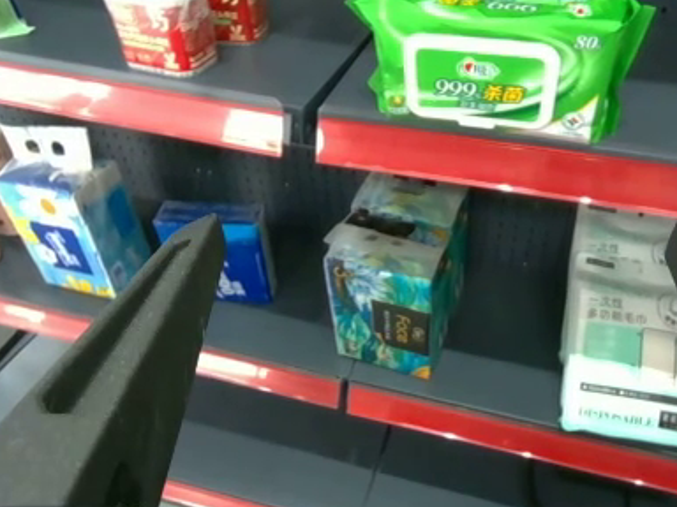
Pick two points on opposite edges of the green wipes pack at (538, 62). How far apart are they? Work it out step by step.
Physical size ≈ 18.8 cm
Edge pixels: (377, 56), (629, 66)
Apparent size = √((629 - 377)² + (66 - 56)²) = 252 px
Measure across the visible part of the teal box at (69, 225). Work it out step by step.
Physical size ≈ 15.4 cm
Edge pixels: (28, 248), (127, 194)
Apparent size = √((127 - 28)² + (248 - 194)²) = 113 px
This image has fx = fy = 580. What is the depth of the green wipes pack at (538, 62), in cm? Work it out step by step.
Depth = focal length × physical size / apparent size = 580 × 18.8 / 252 = 43.3 cm
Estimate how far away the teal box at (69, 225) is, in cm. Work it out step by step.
Depth = focal length × physical size / apparent size = 580 × 15.4 / 113 = 79.0 cm
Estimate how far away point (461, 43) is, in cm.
41.9
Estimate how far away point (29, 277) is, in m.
0.868
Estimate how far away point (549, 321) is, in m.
0.847
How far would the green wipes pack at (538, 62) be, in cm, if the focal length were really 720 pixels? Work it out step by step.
Depth = focal length × physical size / apparent size = 720 × 18.8 / 252 = 53.7 cm
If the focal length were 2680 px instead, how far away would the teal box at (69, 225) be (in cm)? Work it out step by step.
Depth = focal length × physical size / apparent size = 2680 × 15.4 / 113 = 365.2 cm
